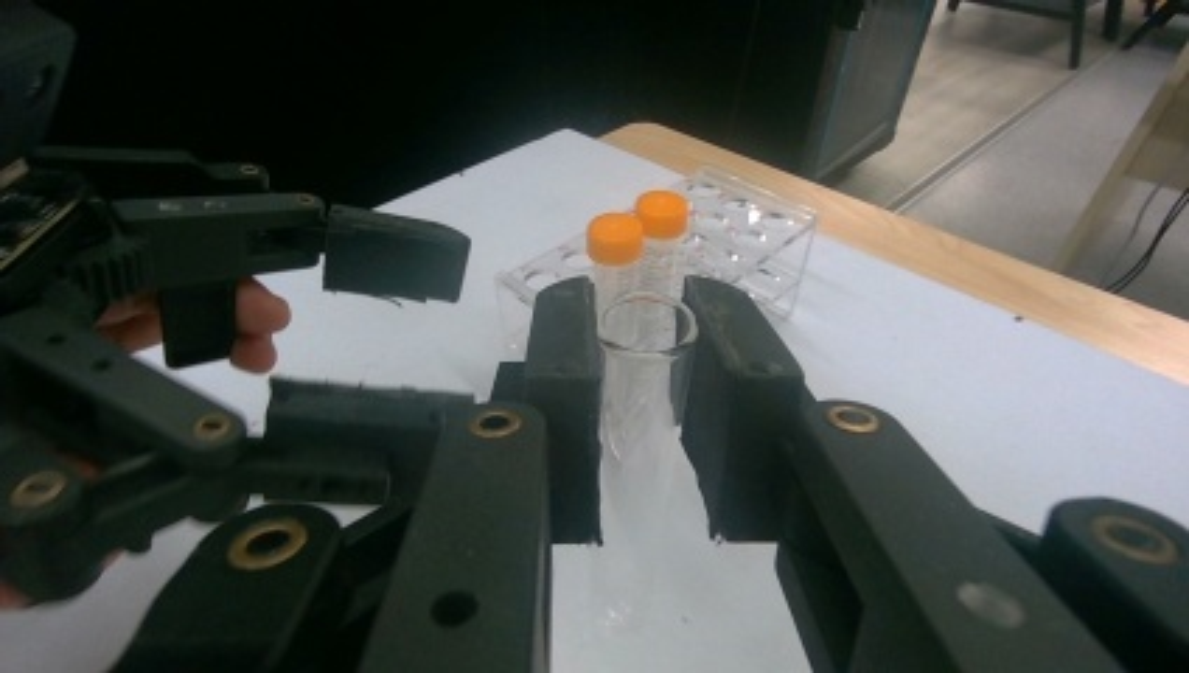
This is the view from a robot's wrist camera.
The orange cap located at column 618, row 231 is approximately 1.9 centimeters in width.
